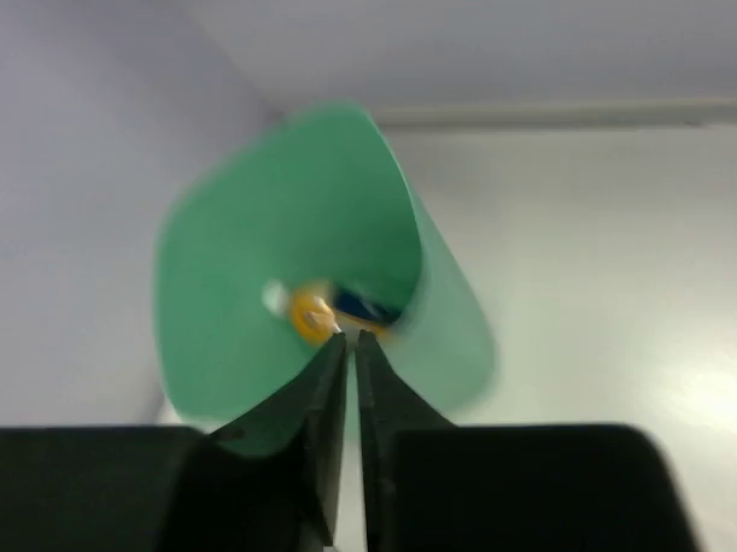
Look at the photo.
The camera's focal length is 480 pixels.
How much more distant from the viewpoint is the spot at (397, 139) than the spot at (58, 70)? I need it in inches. About 5.9 inches further away.
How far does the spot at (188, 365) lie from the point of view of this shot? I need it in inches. 13.6 inches.
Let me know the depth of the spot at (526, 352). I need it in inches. Maybe 18.6 inches.
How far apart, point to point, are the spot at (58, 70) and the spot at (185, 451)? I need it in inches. I get 24.7 inches.
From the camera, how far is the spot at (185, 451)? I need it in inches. Approximately 1.3 inches.
